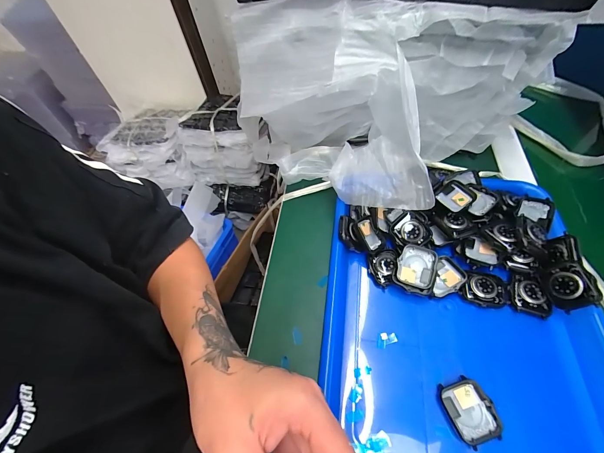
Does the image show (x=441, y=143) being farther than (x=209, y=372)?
Yes

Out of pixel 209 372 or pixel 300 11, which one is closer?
pixel 209 372

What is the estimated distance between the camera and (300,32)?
31.9cm

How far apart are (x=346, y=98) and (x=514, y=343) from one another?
0.999ft

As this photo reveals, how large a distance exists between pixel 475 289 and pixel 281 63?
33.6cm

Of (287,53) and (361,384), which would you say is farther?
(287,53)

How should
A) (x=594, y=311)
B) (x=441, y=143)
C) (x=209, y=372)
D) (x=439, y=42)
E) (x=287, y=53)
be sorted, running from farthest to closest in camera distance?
1. (x=441, y=143)
2. (x=287, y=53)
3. (x=439, y=42)
4. (x=594, y=311)
5. (x=209, y=372)

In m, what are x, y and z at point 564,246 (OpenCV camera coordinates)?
(0.268, 0.020, 0.294)

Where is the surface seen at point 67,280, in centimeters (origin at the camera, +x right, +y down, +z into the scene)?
(-17.2, 4.0, 20.4)

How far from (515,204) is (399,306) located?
0.18 m

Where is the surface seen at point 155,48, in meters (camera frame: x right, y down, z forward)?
(-0.567, -0.682, 1.092)

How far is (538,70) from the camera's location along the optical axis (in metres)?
0.30

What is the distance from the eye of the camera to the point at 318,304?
0.32m

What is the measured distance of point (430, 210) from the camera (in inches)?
13.66

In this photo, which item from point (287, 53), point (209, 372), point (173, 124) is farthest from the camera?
point (173, 124)

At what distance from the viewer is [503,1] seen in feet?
0.83

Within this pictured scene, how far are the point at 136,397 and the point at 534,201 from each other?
18.35 inches

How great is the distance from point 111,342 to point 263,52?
347 millimetres

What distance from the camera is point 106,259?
0.784 feet

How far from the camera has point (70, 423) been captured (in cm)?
21.1

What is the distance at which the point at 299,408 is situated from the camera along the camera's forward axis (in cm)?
15.6

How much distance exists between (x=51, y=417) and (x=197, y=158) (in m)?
0.91

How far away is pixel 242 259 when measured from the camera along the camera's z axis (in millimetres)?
991
